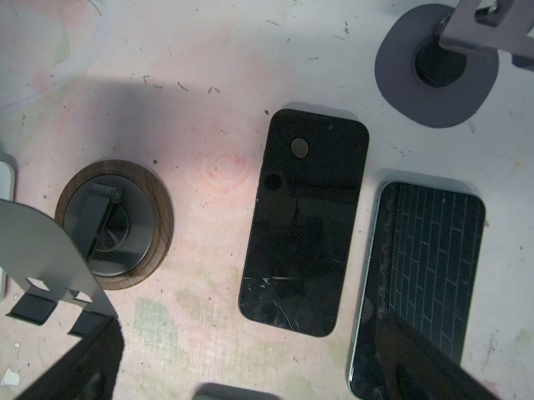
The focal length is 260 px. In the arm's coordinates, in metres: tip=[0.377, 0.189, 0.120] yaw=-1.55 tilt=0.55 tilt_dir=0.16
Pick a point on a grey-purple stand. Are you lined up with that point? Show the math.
Grey-purple stand: at (433, 66)
Going straight down, the gripper lands at: (255, 259)
Error right in the image ≈ 0.130 m
Error up in the image ≈ 0.134 m
Image right, in the arm's axes = (cos(yaw), sin(yaw)) = (cos(-1.55), sin(-1.55)) = (0.021, -1.000)
Image up, in the arm's axes = (-sin(yaw), cos(yaw)) = (1.000, 0.021)
Move = error right × image right + error up × image up = 0.130 × (0.021, -1.000) + 0.134 × (1.000, 0.021) = (0.137, -0.127) m
Target = tip + move = (0.377, 0.189) + (0.137, -0.127) = (0.514, 0.062) m
Length of the move = √(0.137² + (-0.127)²) = 0.187 m
Lined up (within 0.02 m)? 0.187 ≥ 0.02, so no
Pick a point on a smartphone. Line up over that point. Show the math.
Smartphone: at (425, 265)
Going straight down, the gripper lands at: (255, 259)
Error right in the image ≈ 0.120 m
Error up in the image ≈ 0.001 m
Image right, in the arm's axes = (cos(yaw), sin(yaw)) = (cos(-1.55), sin(-1.55)) = (0.021, -1.000)
Image up, in the arm's axes = (-sin(yaw), cos(yaw)) = (1.000, 0.021)
Move = error right × image right + error up × image up = 0.120 × (0.021, -1.000) + 0.001 × (1.000, 0.021) = (0.004, -0.120) m
Target = tip + move = (0.377, 0.189) + (0.004, -0.120) = (0.381, 0.069) m
Length of the move = √(0.004² + (-0.120)²) = 0.120 m
Lined up to begin with (within 0.02 m)? 0.120 ≥ 0.02, so no
